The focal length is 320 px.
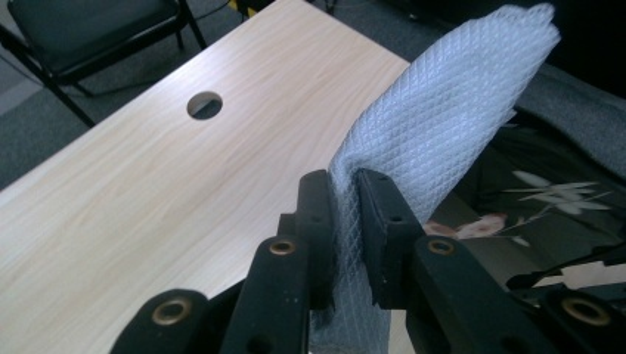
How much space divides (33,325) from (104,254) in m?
0.09

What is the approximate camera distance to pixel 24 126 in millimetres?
1244

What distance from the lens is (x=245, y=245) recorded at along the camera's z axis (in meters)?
0.36

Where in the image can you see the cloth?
(442, 109)

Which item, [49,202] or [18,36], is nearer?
[49,202]

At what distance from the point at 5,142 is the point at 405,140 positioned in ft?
5.38

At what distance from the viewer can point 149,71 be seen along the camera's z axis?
1355 mm

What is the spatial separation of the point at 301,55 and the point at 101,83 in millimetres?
1235

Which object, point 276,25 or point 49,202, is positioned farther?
point 276,25

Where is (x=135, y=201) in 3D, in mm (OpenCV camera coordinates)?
(-214, 29, 384)

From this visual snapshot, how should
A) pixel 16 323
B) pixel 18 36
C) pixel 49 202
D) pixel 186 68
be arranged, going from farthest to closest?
1. pixel 18 36
2. pixel 186 68
3. pixel 49 202
4. pixel 16 323

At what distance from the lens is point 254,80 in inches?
18.08

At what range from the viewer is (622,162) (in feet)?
3.79

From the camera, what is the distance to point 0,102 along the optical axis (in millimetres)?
1244

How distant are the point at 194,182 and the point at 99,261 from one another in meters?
0.13

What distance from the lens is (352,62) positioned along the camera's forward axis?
18.53 inches

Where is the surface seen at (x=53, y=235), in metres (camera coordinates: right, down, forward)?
(-0.300, 0.067, 0.368)

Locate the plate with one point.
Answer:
(547, 192)

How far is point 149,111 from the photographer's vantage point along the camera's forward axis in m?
0.44
